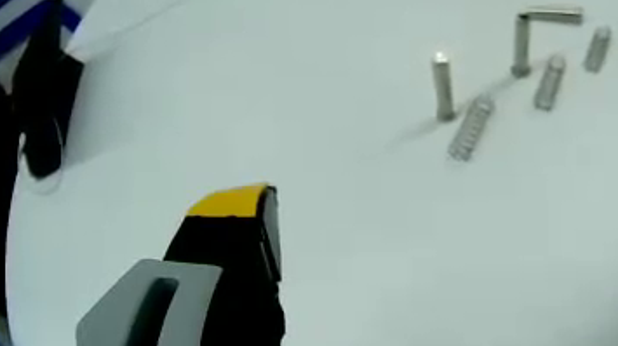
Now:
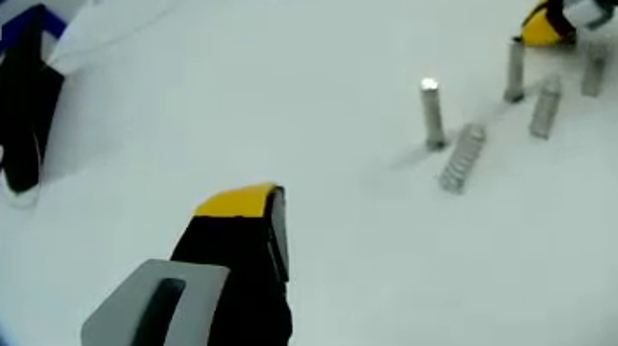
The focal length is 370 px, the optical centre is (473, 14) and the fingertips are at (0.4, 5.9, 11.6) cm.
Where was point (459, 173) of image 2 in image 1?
[468, 144]
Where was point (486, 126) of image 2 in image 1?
[494, 98]
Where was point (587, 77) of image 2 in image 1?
[591, 53]
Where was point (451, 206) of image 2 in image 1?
[460, 176]
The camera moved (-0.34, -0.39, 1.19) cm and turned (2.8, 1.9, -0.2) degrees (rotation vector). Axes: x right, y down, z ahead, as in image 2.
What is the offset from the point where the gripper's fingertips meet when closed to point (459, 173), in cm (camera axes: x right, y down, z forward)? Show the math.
Match in image 1: (468, 144)
Lens distortion: small
Corrected for the turn = (468, 144) rotated by (-2.8, -1.9, 0.2) degrees = (455, 165)
Shift in y = 165 − 173 = -8 px, too small to triangulate
Estimated depth ≈ 23.2 cm
Right of the camera ≈ -1.0 cm
Down from the camera ≈ 10.7 cm
From the fingertips = (right, down, depth) − fingertips = (-1.0, 10.7, 23.2) − (0.4, 5.9, 11.6) = (-1.4, 4.8, 11.6) cm
Would closing now pinch that exact spot? no
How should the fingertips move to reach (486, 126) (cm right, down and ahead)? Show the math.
Match in image 1: (494, 98)
Lens distortion: small
Corrected for the turn = (494, 98) rotated by (-2.8, -1.9, 0.2) degrees = (482, 117)
Shift in y = 117 − 126 = -9 px, too small to triangulate
Estimated depth ≈ 27.5 cm
Right of the camera ≈ 1.0 cm
Down from the camera ≈ 8.6 cm
From the fingertips = (right, down, depth) − fingertips = (1.0, 8.6, 27.5) − (0.4, 5.9, 11.6) = (0.6, 2.7, 15.9) cm
Would closing now pinch that exact spot? no
